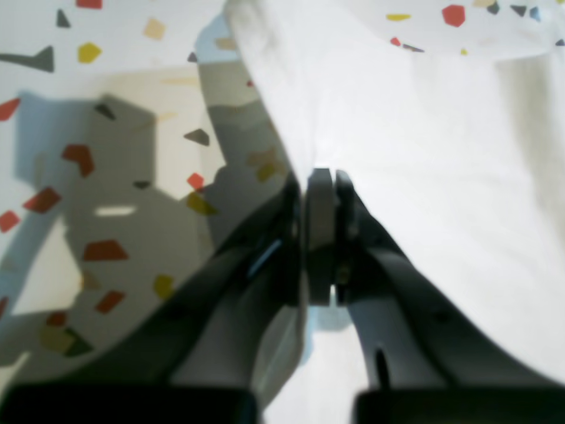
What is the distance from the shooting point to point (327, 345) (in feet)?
0.430

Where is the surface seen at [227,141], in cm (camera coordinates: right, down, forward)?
(-2.3, -3.0, 13.8)

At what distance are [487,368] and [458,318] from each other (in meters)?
0.011

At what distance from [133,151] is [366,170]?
9.7cm

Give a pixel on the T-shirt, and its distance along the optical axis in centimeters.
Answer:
(463, 176), 15.3 centimeters

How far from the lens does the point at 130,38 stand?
0.136 metres

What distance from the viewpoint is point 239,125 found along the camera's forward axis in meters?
0.139

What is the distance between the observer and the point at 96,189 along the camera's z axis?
12.7 centimetres

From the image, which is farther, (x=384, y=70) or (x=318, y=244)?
(x=384, y=70)

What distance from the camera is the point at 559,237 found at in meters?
0.158

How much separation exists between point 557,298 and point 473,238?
0.060 meters

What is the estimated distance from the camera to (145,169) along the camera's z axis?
0.430ft

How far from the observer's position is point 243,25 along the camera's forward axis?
0.469 feet

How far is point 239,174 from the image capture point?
5.39 inches

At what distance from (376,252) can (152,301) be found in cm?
9.0

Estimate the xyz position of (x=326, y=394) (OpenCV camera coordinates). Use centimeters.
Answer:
(1.9, 7.5, 13.0)

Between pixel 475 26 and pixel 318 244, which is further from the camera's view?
pixel 475 26
